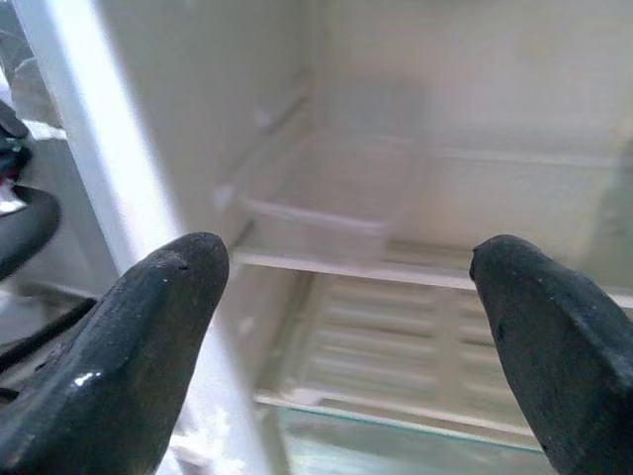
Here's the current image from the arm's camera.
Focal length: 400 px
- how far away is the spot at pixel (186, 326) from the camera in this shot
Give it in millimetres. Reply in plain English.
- From the viewpoint of this photo, the spot at pixel (186, 326) is 79 millimetres away.
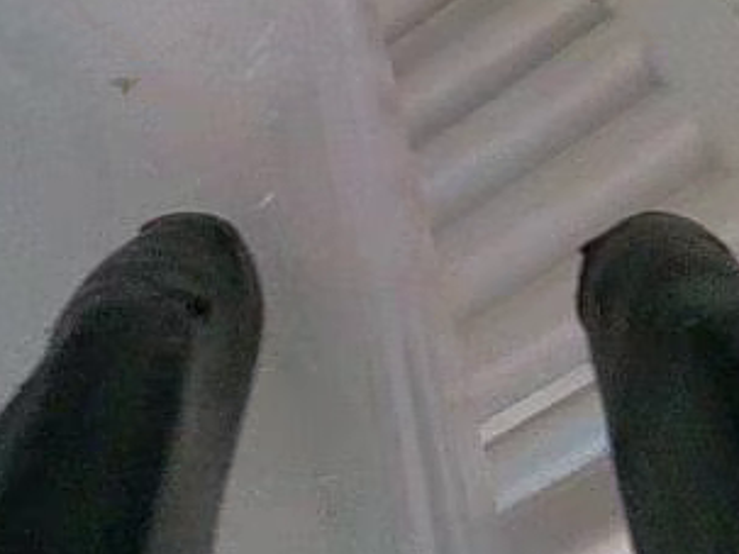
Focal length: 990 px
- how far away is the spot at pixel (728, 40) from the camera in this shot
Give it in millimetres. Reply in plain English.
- From the viewpoint of this photo, the spot at pixel (728, 40) is 306 millimetres away.
